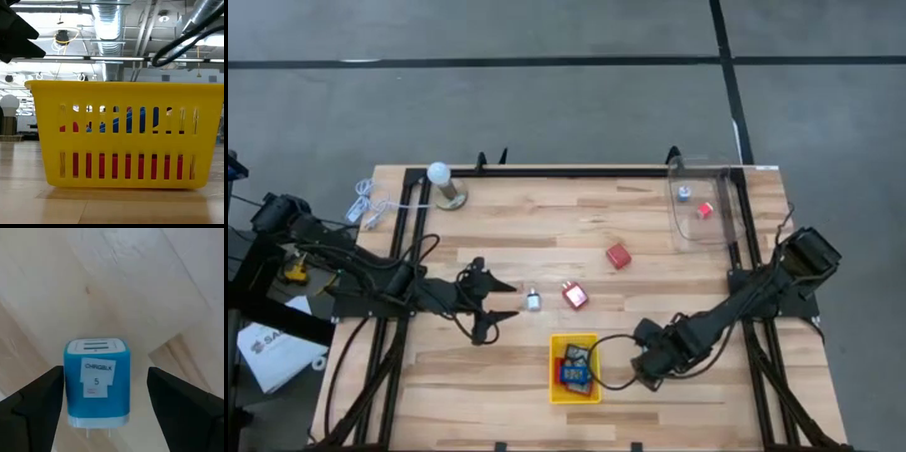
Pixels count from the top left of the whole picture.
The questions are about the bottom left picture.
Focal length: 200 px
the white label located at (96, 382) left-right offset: left 0.7cm
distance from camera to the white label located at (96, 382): 8.6cm
